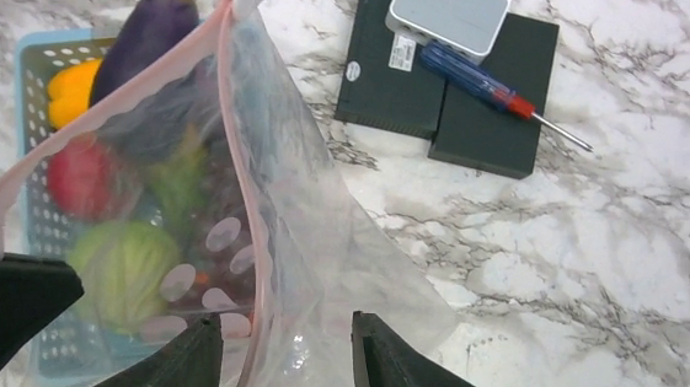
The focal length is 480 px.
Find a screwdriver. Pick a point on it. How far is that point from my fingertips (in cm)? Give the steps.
Where the fingertips would meet: at (288, 326), depth: about 14.9 cm
Screwdriver: at (442, 59), depth: about 46.0 cm
Forward = object depth - fingertip depth = 46.0 - 14.9 = 31.1 cm
Right of the fingertips: about 13.5 cm
Down from the fingertips: about -21.5 cm
Total distance = sqrt(forward^2 + right^2 + down^2) = sqrt(31.1^2 + 13.5^2 + (-21.5)^2) = 40.1 cm
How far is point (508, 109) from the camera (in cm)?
46.3
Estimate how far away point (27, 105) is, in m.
0.403
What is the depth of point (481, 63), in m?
0.470
